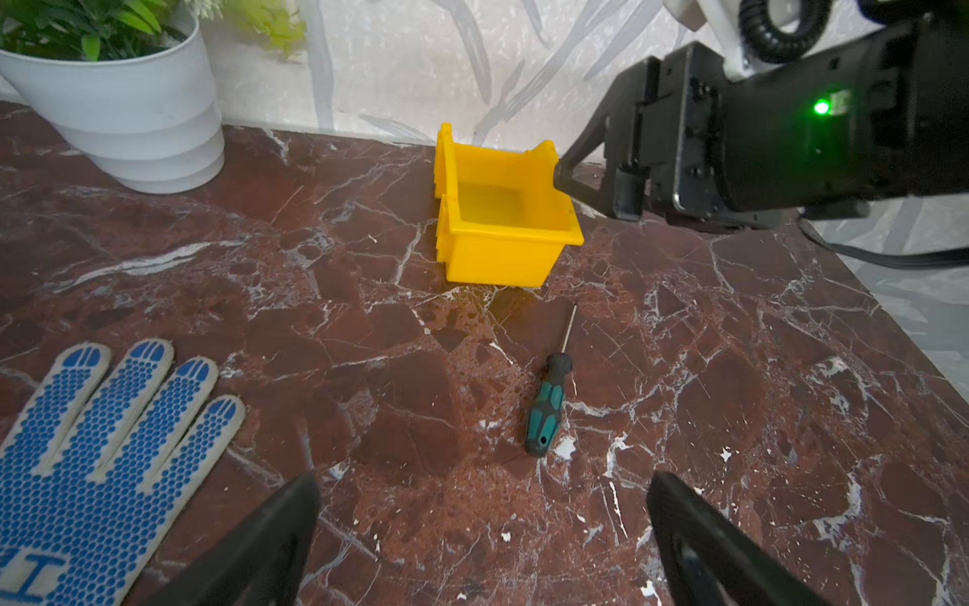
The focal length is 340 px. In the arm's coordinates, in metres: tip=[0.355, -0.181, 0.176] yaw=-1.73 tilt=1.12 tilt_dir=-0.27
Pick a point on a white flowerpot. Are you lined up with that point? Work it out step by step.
White flowerpot: pixel (132, 110)
Spot straight below the gripper: (420, 543)
Gap right in the image ≈ -0.243 m
Gap up in the image ≈ 0.239 m
Image right, in the arm's axes = (cos(yaw), sin(yaw)) = (cos(-1.73), sin(-1.73)) = (-0.159, -0.987)
Image up, in the arm's axes = (-sin(yaw), cos(yaw)) = (0.987, -0.159)
Move = gap right * image right + gap up * image up = -0.243 * (-0.159, -0.987) + 0.239 * (0.987, -0.159) = (0.275, 0.202) m
Goal = tip + move = (0.355, -0.181) + (0.275, 0.202) = (0.630, 0.021) m
Distance to move = sqrt(0.275^2 + 0.202^2) = 0.341 m
Lined up (within 0.02 m)? 0.341 >= 0.02, so no
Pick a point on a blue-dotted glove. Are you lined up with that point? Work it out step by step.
Blue-dotted glove: pixel (106, 461)
Spot straight below the gripper: (420, 543)
Gap right in the image ≈ -0.191 m
Gap up in the image ≈ 0.036 m
Image right, in the arm's axes = (cos(yaw), sin(yaw)) = (cos(-1.73), sin(-1.73)) = (-0.159, -0.987)
Image up, in the arm's axes = (-sin(yaw), cos(yaw)) = (0.987, -0.159)
Move = gap right * image right + gap up * image up = -0.191 * (-0.159, -0.987) + 0.036 * (0.987, -0.159) = (0.066, 0.183) m
Goal = tip + move = (0.355, -0.181) + (0.066, 0.183) = (0.421, 0.002) m
Distance to move = sqrt(0.066^2 + 0.183^2) = 0.195 m
Lined up (within 0.02 m)? 0.195 >= 0.02, so no
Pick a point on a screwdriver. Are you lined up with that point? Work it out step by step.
Screwdriver: pixel (546, 409)
Spot straight below the gripper: (420, 543)
Gap right in the image ≈ 0.086 m
Gap up in the image ≈ 0.081 m
Image right, in the arm's axes = (cos(yaw), sin(yaw)) = (cos(-1.73), sin(-1.73)) = (-0.159, -0.987)
Image up, in the arm's axes = (-sin(yaw), cos(yaw)) = (0.987, -0.159)
Move = gap right * image right + gap up * image up = 0.086 * (-0.159, -0.987) + 0.081 * (0.987, -0.159) = (0.066, -0.098) m
Goal = tip + move = (0.355, -0.181) + (0.066, -0.098) = (0.421, -0.279) m
Distance to move = sqrt(0.066^2 + (-0.098)^2) = 0.118 m
Lined up (within 0.02 m)? 0.118 >= 0.02, so no
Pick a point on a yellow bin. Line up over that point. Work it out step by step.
Yellow bin: pixel (479, 243)
Spot straight below the gripper: (420, 543)
Gap right in the image ≈ 0.022 m
Gap up in the image ≈ 0.196 m
Image right, in the arm's axes = (cos(yaw), sin(yaw)) = (cos(-1.73), sin(-1.73)) = (-0.159, -0.987)
Image up, in the arm's axes = (-sin(yaw), cos(yaw)) = (0.987, -0.159)
Move = gap right * image right + gap up * image up = 0.022 * (-0.159, -0.987) + 0.196 * (0.987, -0.159) = (0.190, -0.053) m
Goal = tip + move = (0.355, -0.181) + (0.190, -0.053) = (0.545, -0.234) m
Distance to move = sqrt(0.190^2 + (-0.053)^2) = 0.197 m
Lined up to begin with (within 0.02 m)? 0.197 >= 0.02, so no
